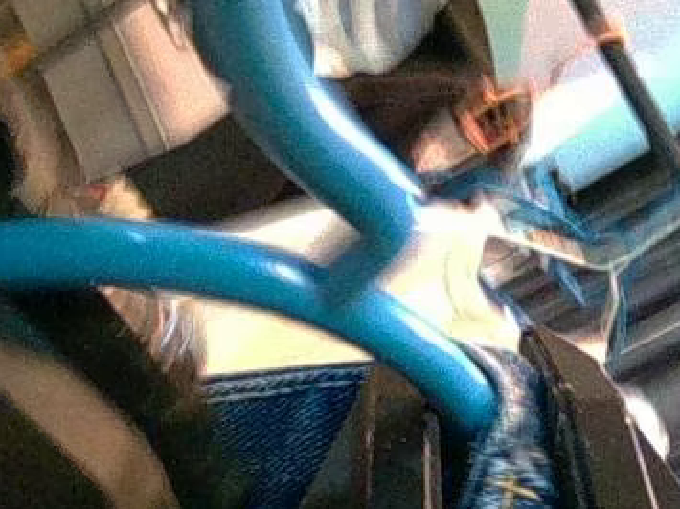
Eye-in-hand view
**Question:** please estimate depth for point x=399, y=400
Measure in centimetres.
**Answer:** 8.0cm

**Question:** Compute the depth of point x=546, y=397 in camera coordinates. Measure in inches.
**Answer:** 3.3in

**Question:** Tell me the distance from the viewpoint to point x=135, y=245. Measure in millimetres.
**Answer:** 69mm

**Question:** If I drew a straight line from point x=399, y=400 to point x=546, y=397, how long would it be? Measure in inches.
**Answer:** 0.7in

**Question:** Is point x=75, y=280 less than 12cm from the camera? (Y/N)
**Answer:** Y

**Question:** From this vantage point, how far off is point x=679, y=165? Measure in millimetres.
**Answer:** 870mm

